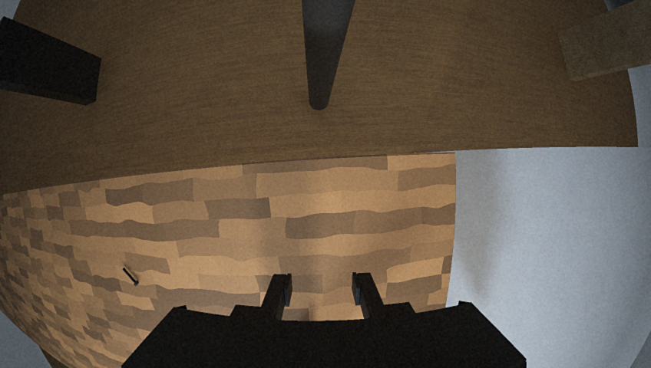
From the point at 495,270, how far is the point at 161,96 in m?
1.587

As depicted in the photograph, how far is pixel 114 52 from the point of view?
3.199 feet

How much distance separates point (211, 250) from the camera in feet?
0.899

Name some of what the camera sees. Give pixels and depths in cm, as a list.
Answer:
- bolt (130, 277): 26.7 cm

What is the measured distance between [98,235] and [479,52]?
173.4cm

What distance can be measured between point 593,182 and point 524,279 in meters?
0.284

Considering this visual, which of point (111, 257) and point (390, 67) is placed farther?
point (390, 67)

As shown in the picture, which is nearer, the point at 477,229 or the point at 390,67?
the point at 477,229

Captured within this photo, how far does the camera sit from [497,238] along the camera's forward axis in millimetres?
526

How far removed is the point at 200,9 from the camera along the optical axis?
3.257 ft

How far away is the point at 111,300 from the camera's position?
275 mm

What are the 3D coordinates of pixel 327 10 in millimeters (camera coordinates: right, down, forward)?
(3, -264, 305)

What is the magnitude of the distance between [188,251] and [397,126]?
1.049 meters

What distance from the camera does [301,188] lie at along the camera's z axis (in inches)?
10.71

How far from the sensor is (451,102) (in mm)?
1109

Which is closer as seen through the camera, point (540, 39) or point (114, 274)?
point (114, 274)

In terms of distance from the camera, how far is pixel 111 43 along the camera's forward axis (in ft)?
3.165

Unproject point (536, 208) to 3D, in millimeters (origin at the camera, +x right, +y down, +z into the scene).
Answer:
(455, 54, 387)
